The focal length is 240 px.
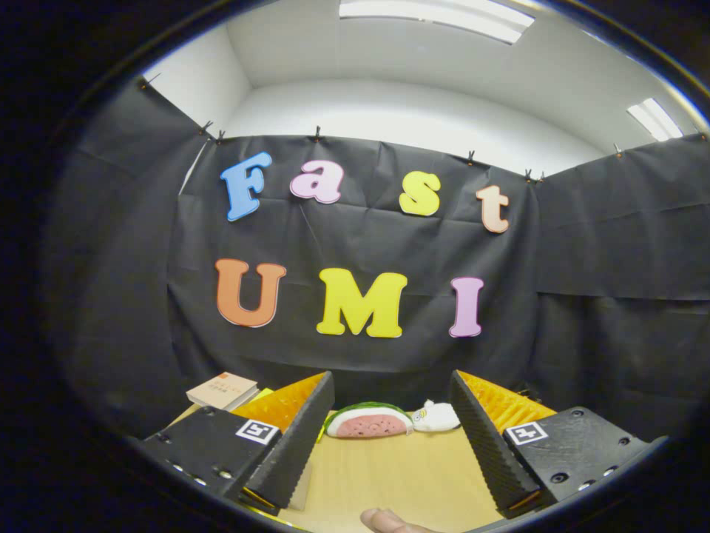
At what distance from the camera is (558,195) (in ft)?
3.05

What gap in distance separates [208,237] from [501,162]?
1690 millimetres

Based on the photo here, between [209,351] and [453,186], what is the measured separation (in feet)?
4.93

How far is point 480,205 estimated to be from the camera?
3.532ft

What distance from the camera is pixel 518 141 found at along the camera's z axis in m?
1.19

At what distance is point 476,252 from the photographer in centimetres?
104.4

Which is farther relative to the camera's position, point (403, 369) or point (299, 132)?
point (299, 132)

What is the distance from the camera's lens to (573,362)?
67.4cm

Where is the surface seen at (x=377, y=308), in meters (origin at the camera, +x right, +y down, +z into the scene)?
(0.090, 0.196, 0.964)

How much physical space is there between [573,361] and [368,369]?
1.00 meters

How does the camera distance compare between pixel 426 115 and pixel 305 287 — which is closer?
pixel 305 287

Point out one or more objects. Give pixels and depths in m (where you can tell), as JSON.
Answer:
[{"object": "wooden tabletop", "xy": [395, 474]}, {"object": "tan book", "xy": [222, 390], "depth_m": 0.648}, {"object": "watermelon-slice toy", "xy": [368, 420], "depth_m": 0.605}, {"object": "small square marker", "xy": [257, 431]}]

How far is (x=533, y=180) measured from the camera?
3.637ft

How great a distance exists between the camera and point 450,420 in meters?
0.60

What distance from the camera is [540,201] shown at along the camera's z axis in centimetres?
106.5

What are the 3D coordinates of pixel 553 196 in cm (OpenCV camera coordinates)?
(111.6, -49.1, 96.2)

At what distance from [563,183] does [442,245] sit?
89.5 centimetres
